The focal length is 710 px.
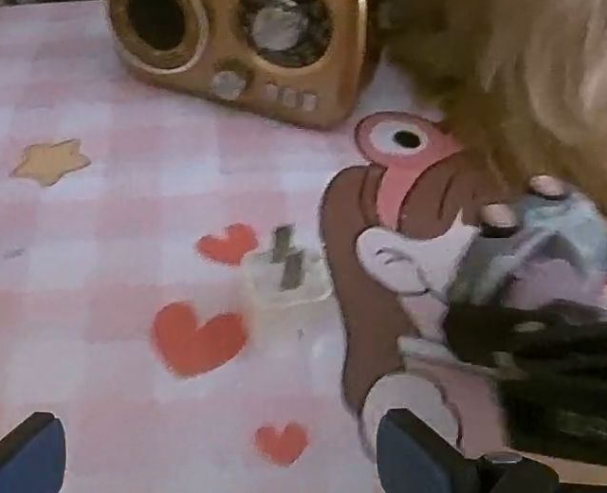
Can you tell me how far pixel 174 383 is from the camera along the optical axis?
0.753ft

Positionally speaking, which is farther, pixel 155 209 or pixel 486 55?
pixel 486 55

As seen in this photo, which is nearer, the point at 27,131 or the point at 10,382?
the point at 10,382

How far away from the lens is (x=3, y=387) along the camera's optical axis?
22.1cm

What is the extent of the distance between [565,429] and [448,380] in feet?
0.325

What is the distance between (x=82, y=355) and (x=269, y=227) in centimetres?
9.4

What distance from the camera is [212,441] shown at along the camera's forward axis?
8.46 inches

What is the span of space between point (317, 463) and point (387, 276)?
0.087 m

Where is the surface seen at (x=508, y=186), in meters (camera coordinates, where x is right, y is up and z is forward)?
(0.096, 0.028, 0.318)

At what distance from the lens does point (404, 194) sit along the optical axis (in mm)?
310

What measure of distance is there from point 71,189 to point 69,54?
0.126 meters

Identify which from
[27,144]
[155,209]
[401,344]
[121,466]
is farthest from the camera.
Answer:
[27,144]

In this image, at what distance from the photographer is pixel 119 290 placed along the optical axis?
257 millimetres

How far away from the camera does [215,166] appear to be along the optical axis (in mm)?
314

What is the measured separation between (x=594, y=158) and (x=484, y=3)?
0.300ft

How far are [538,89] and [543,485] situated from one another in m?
0.257

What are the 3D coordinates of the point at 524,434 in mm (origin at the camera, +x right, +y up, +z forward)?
(50, -42, 151)

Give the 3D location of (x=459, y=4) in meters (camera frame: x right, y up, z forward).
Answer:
(0.082, 0.123, 0.343)

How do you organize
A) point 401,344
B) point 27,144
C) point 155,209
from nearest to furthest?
point 401,344
point 155,209
point 27,144

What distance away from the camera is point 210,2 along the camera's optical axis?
0.311m

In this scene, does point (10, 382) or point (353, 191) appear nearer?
point (10, 382)

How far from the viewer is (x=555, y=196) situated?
0.222 metres

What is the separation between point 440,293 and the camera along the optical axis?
269 mm
